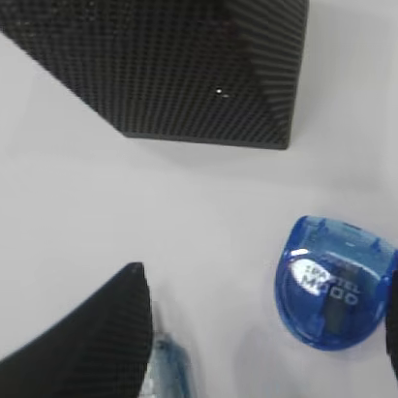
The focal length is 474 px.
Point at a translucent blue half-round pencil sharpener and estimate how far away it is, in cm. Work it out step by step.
Position in the image: (334, 283)
Edges: (315, 348), (349, 224)
Size in pixels = sqrt((349 - 315)^2 + (348 - 224)^2) = 129 px
Actual size ≈ 4.1 cm
Depth = focal length * actual size / size in pixels = 474 * 4.1 / 129 = 15.1 cm
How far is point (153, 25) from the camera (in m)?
0.118
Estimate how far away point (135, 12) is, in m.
0.114
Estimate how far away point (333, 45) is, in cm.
19.7
